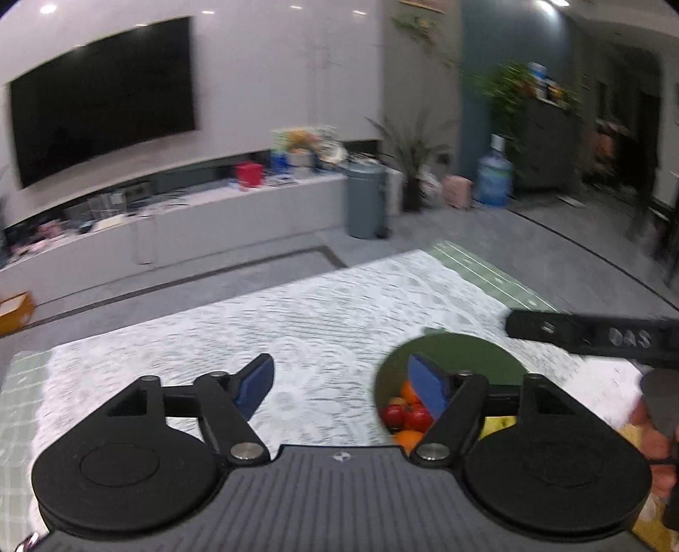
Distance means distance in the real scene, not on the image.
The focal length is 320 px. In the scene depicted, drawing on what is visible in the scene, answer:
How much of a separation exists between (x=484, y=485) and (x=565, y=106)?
368.7cm

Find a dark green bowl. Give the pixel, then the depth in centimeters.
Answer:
(458, 353), 39.0 centimeters

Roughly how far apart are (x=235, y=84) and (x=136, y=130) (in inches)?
24.35

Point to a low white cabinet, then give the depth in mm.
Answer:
(191, 225), 1552 mm

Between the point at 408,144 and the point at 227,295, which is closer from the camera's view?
the point at 227,295

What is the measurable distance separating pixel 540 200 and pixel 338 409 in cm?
311.6

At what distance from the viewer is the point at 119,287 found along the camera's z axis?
1.419 m

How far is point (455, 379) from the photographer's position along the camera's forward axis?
10.5 cm

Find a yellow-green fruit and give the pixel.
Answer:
[501, 425]

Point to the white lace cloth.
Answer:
[297, 323]

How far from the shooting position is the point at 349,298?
1.983 feet

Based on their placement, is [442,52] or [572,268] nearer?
[572,268]

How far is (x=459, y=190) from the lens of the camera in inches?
85.90

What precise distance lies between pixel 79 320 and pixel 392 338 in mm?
1553

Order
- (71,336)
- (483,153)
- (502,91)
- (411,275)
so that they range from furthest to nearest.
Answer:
1. (483,153)
2. (502,91)
3. (71,336)
4. (411,275)

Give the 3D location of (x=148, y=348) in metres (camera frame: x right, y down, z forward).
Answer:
(-0.342, 0.116, 0.481)

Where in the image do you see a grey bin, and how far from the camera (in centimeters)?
(365, 200), 169.0 centimeters

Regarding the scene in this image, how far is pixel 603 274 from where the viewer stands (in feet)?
4.739

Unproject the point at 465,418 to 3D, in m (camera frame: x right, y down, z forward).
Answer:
(0.033, 0.035, 0.073)

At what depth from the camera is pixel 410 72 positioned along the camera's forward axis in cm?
185.7

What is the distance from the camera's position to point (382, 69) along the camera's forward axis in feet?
5.841

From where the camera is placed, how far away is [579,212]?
2.396 metres
